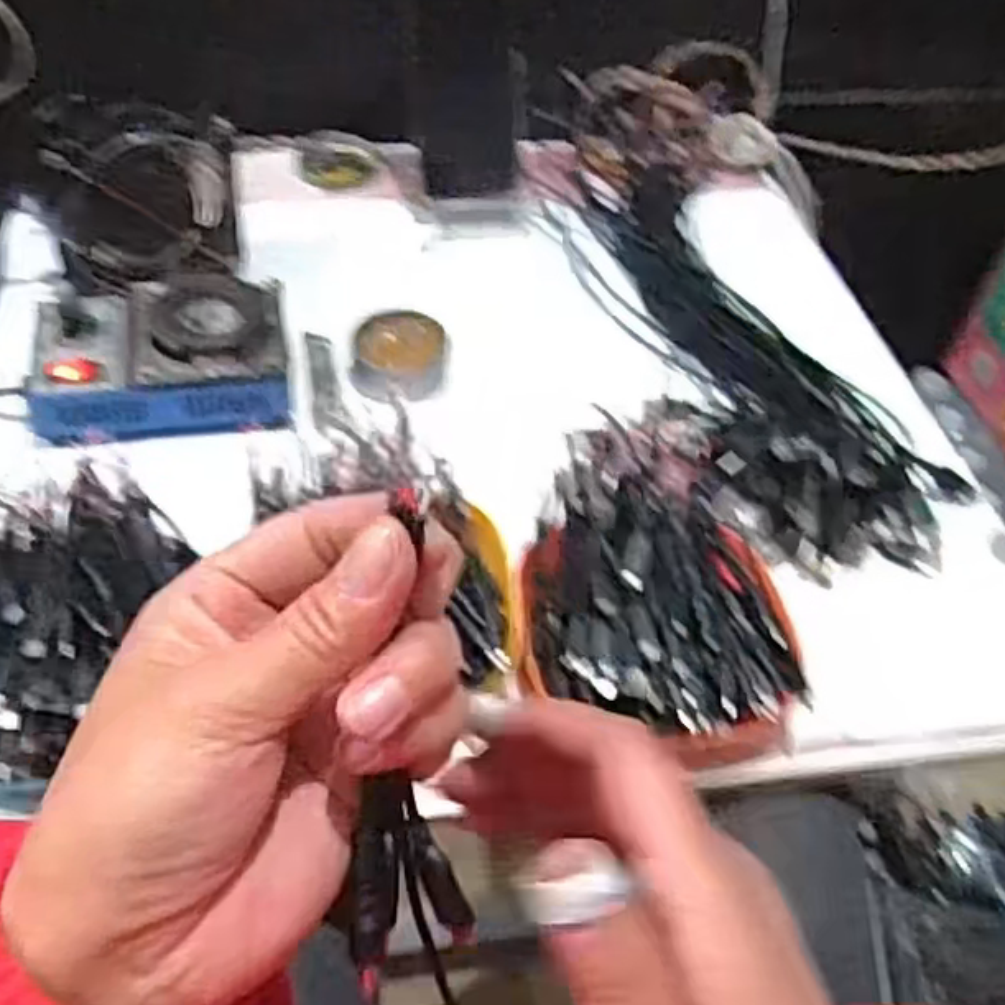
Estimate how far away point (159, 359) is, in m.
0.617
